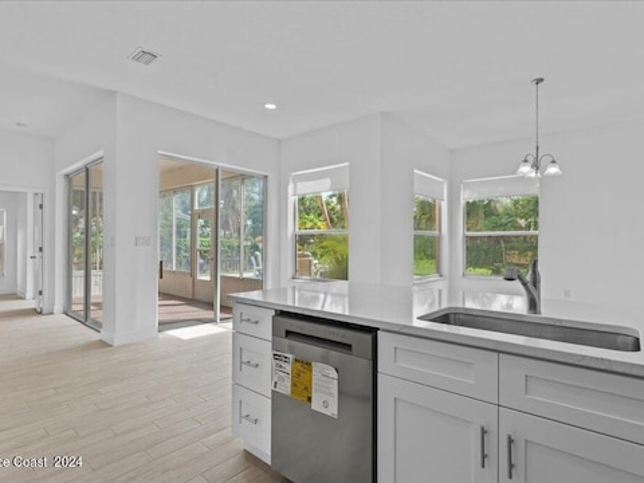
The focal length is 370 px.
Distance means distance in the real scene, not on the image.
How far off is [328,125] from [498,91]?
2.22m

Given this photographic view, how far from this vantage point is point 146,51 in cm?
330

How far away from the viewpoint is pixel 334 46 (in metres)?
3.08

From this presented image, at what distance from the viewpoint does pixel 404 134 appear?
197 inches

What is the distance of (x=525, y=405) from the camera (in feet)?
3.40

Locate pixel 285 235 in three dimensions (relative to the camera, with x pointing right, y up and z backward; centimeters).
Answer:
(-54, 9, -580)

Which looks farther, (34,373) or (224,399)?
(34,373)

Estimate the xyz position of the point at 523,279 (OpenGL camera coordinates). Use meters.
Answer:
(0.87, -0.16, -1.53)

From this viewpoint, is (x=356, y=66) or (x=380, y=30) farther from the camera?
(x=356, y=66)

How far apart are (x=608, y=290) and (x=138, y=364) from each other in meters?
5.55

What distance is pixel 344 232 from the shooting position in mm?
5157

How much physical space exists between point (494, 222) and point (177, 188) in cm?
539

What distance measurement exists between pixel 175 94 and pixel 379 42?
93.9 inches

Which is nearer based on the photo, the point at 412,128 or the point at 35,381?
the point at 35,381

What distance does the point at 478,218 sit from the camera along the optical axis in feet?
19.8

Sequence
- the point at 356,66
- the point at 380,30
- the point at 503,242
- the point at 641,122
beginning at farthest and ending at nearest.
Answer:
the point at 503,242, the point at 641,122, the point at 356,66, the point at 380,30

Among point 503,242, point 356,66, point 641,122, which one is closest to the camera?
point 356,66

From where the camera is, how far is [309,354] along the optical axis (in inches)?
63.5

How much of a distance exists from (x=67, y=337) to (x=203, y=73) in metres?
3.43

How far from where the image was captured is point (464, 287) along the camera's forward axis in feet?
20.1

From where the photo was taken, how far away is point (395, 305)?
5.48 feet

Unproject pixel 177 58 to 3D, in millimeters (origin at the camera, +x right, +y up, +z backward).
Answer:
(-1241, 1599, -3403)

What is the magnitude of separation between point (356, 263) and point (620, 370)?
3.93 m
